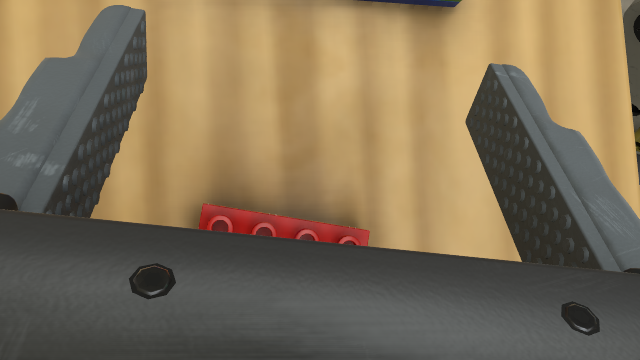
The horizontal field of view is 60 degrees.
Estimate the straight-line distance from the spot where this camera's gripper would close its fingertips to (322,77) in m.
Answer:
0.081

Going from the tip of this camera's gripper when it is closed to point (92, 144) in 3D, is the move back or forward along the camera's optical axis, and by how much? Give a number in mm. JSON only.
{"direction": "back", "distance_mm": 49}

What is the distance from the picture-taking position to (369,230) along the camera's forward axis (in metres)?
0.230

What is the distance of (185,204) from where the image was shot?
0.720 feet

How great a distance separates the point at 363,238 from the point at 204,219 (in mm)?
60

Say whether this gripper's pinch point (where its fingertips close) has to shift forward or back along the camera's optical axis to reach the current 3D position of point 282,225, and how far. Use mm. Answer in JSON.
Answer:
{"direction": "forward", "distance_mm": 56}

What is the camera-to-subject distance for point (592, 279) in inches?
2.84

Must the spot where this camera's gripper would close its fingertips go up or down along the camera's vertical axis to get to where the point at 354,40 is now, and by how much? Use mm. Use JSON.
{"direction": "up", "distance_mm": 29}

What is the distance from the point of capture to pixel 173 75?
221 mm

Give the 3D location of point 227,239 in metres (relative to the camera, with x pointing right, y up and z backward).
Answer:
(-0.011, -0.007, -0.066)

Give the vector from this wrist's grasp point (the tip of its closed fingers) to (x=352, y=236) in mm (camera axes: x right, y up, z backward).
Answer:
(13, -51, -56)

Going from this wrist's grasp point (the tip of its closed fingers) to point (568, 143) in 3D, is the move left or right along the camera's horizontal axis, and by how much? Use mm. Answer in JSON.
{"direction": "right", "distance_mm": 56}

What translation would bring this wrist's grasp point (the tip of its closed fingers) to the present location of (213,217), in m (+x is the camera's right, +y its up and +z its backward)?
(-0.038, -0.043, -0.048)

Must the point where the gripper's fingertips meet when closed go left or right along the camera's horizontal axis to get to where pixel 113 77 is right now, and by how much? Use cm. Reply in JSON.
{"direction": "left", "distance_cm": 4.2}

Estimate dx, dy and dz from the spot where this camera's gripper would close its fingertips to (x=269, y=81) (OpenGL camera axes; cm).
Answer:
(-2.0, 1.1, -7.7)

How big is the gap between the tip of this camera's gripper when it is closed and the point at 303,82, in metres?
0.080

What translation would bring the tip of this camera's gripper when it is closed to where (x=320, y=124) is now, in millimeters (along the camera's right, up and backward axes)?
(1, -7, -79)

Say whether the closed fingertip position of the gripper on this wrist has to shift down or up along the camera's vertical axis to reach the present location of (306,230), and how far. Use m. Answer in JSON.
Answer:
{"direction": "down", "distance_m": 0.049}
